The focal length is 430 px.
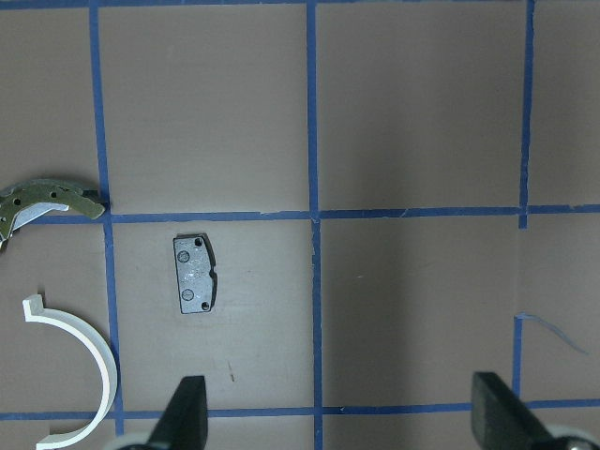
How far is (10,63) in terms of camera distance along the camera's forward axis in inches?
18.94

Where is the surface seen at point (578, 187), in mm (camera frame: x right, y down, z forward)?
(320, -45, 503)

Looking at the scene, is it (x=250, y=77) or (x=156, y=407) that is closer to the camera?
(x=250, y=77)

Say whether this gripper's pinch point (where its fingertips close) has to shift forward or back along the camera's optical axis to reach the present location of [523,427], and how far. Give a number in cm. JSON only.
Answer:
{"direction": "back", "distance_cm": 4.9}

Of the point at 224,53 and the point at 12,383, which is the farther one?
the point at 12,383

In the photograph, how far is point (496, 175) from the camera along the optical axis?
1.640 feet

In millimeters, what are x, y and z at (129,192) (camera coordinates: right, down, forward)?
(-198, -39, 498)

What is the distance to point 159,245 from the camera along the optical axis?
19.85 inches

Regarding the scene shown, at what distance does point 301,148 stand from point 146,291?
0.245m

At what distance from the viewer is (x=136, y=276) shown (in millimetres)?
508

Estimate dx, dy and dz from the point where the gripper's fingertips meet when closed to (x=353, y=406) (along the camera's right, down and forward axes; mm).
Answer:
(50, 160, 367)

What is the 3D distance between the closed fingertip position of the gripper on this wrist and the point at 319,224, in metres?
0.349

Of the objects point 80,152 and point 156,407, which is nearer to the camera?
point 80,152

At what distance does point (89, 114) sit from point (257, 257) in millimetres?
247

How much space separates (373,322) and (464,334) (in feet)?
0.361

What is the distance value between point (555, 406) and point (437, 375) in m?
0.153

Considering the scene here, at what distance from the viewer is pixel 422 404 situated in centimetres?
52.8

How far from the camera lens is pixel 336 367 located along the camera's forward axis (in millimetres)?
522

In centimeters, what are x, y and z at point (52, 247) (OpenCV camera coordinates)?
(-29.0, 2.5, 50.3)

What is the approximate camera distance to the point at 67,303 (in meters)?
0.510

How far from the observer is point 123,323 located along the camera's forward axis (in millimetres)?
514

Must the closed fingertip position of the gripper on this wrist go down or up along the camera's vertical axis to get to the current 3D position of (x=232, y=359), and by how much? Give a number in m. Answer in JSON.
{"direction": "down", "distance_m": 0.101}

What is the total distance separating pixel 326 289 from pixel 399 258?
9.3cm

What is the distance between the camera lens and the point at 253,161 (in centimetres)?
49.5

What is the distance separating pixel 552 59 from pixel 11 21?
0.603m
